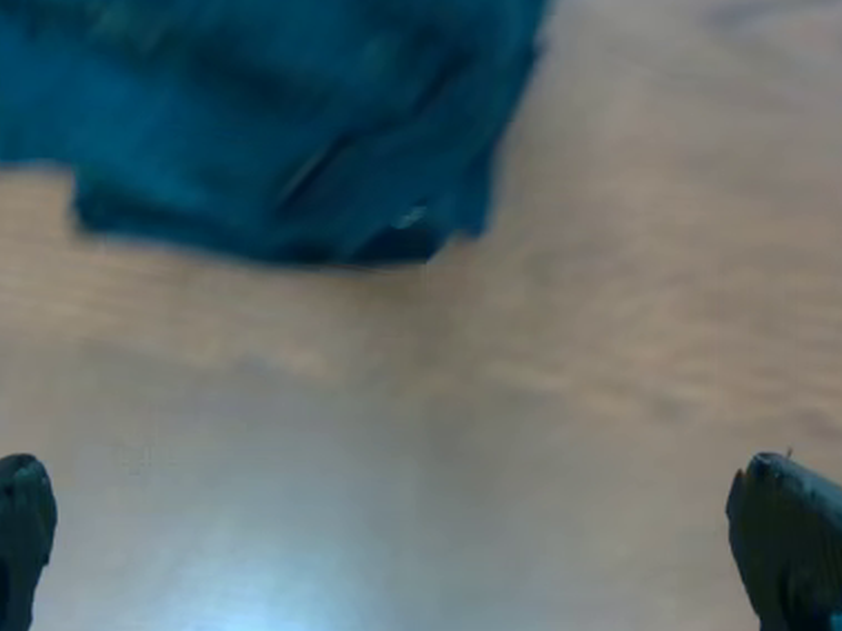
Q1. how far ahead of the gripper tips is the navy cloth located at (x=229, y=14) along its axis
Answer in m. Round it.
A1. 0.30 m in the pointing direction.

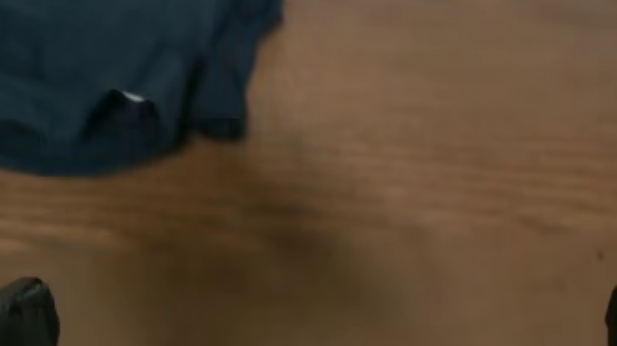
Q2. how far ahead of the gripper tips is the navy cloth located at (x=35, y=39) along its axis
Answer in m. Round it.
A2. 0.30 m in the pointing direction.

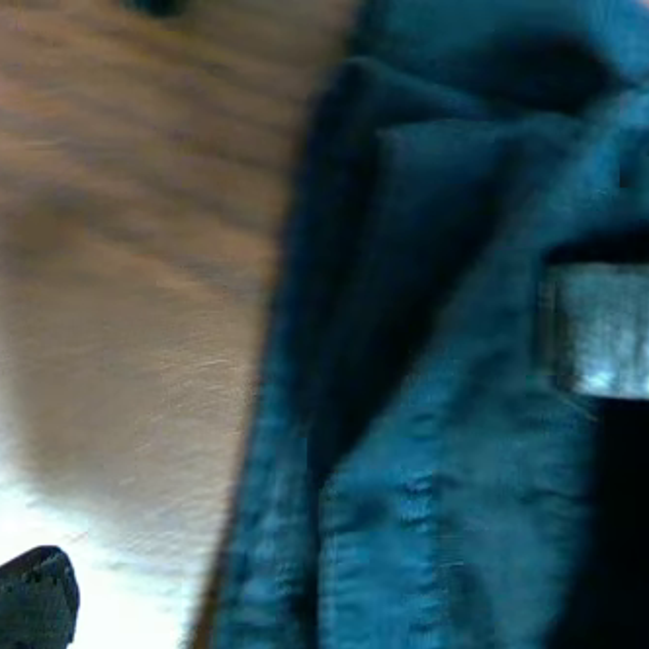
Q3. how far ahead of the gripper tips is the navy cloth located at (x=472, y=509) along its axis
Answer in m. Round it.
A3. 0.07 m in the pointing direction.

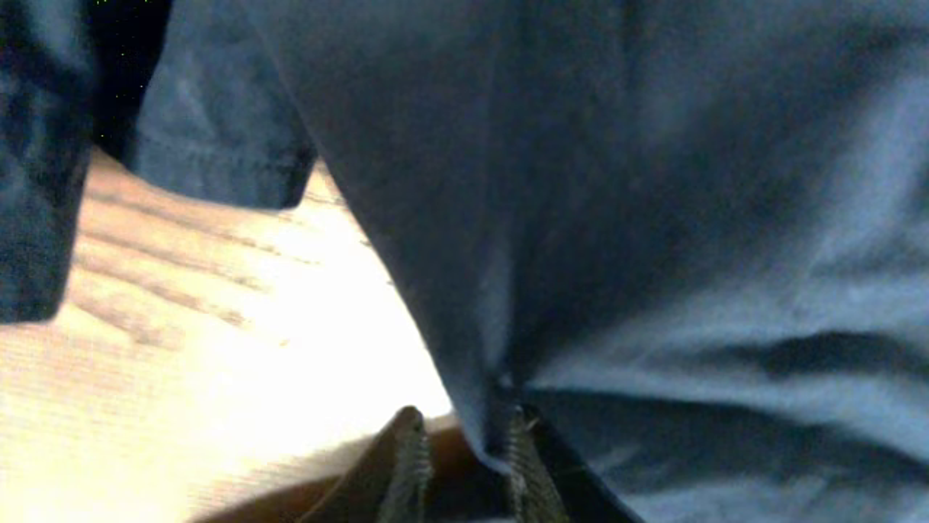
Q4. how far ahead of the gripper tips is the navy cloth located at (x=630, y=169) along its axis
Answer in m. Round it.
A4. 0.07 m in the pointing direction.

